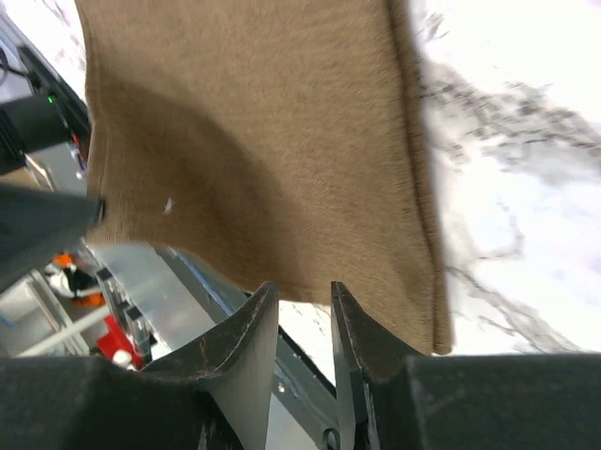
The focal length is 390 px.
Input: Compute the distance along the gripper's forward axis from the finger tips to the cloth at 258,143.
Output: 106 millimetres
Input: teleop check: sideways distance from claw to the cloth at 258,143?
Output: left: 28 millimetres
